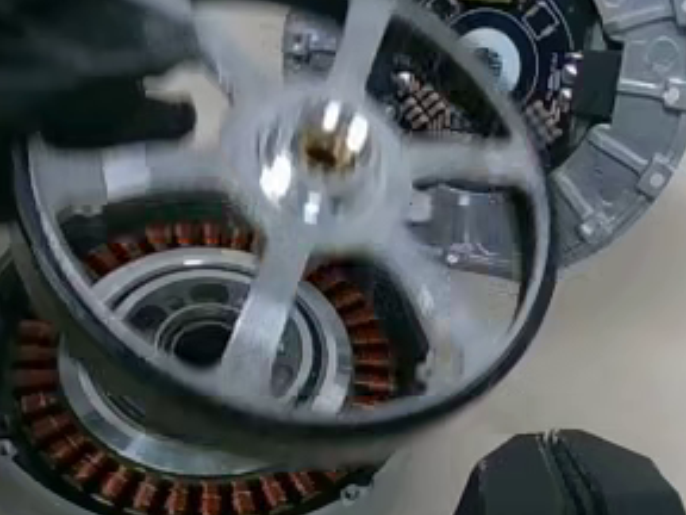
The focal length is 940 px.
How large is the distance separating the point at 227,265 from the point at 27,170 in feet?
0.291

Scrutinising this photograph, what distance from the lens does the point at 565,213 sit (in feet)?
0.659

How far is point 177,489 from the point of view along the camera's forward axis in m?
0.175

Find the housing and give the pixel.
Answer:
(175, 442)

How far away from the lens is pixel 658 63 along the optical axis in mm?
188

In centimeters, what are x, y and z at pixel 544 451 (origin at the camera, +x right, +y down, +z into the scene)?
(1.9, 1.8, 8.6)

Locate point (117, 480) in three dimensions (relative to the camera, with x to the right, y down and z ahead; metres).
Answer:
(-0.041, 0.041, 0.176)

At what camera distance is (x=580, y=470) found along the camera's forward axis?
0.081 m

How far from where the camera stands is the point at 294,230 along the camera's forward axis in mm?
141

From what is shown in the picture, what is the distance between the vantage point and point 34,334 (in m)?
0.192

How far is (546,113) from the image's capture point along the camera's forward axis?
7.95 inches

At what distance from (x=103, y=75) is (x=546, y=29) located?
0.345 ft

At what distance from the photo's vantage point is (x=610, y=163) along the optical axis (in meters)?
0.196

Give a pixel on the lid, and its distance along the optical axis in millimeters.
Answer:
(522,34), 202 millimeters
